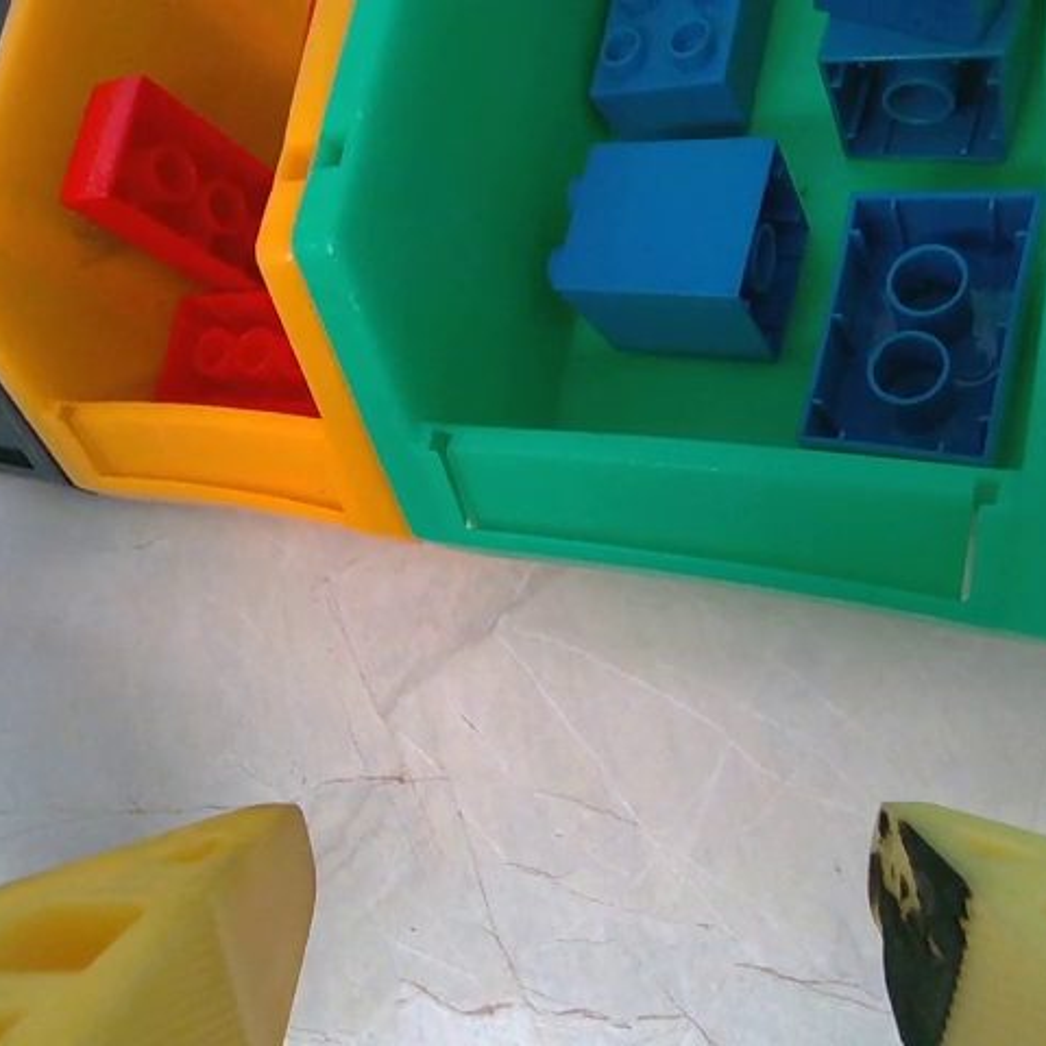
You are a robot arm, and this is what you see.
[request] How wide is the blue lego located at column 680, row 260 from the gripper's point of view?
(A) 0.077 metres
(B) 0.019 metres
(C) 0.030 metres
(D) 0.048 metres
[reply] D
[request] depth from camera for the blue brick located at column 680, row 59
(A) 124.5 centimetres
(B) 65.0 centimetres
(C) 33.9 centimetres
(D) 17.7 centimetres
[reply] D
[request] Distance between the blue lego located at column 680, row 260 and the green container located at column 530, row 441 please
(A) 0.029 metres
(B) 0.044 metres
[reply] B
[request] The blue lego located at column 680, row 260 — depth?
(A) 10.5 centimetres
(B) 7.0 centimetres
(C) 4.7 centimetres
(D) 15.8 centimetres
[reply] D
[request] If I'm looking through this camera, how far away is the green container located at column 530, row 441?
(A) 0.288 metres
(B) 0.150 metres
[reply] B
